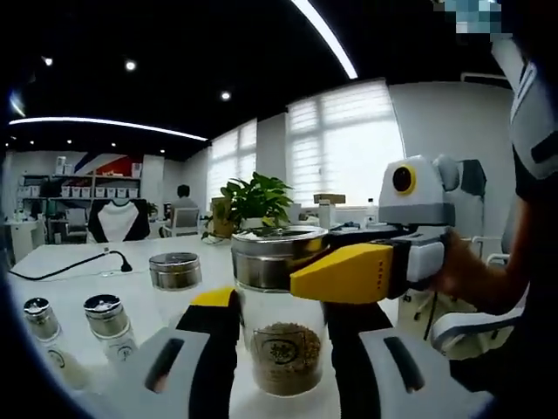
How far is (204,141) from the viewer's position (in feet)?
13.710

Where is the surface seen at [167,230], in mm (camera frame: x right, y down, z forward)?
(-1674, 314, 2226)

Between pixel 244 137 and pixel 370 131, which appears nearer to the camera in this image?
pixel 370 131

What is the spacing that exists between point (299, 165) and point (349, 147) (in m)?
0.784

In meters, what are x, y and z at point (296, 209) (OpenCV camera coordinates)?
(0.090, 0.008, 1.475)

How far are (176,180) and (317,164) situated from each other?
168.66 inches

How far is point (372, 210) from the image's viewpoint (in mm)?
964

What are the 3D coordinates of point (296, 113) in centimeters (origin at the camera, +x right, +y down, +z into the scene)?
(17.9, -152.6, 267.1)

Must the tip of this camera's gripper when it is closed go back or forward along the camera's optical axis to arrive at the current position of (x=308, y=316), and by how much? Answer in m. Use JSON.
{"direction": "back", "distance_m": 0.045}

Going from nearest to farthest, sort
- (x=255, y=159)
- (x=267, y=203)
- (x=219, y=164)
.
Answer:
(x=267, y=203), (x=255, y=159), (x=219, y=164)

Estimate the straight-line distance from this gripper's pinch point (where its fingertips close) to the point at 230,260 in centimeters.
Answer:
50.7

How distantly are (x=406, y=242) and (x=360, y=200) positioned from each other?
225.5 cm

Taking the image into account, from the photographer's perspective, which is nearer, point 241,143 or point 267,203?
point 267,203

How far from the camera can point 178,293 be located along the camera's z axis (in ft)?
0.428

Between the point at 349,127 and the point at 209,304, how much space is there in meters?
2.561

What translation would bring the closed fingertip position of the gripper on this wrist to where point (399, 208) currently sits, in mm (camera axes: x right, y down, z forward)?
(107, -50, 19)

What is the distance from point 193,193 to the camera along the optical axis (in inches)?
178.71

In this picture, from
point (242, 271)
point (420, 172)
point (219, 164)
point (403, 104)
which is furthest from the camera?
point (219, 164)

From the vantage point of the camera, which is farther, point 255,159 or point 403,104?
point 255,159

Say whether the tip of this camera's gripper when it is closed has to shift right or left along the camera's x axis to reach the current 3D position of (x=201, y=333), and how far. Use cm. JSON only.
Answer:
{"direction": "left", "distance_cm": 3.3}

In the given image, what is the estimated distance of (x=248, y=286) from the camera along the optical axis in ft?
0.267

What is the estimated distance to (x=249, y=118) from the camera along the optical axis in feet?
10.606

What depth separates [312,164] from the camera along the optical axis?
252.9 centimetres

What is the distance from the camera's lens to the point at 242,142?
134.07 inches

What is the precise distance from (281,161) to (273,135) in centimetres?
50.1

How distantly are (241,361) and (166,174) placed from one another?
5.530m

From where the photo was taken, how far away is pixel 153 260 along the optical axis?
5.33 inches
